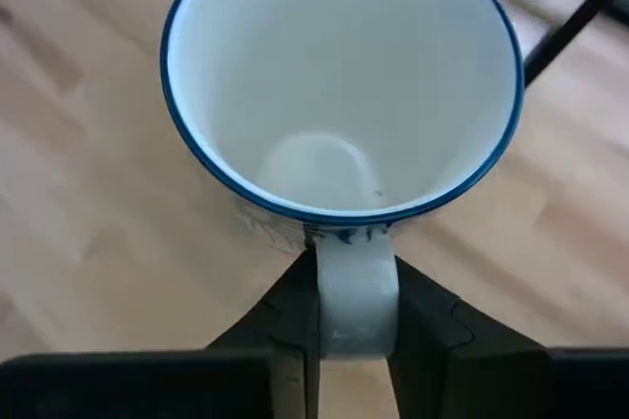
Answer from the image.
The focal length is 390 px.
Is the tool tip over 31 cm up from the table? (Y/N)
N

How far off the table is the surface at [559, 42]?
Its height is 13.4 cm.

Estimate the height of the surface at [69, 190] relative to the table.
It's 0.0 cm up.

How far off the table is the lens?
It's 31.5 cm up.

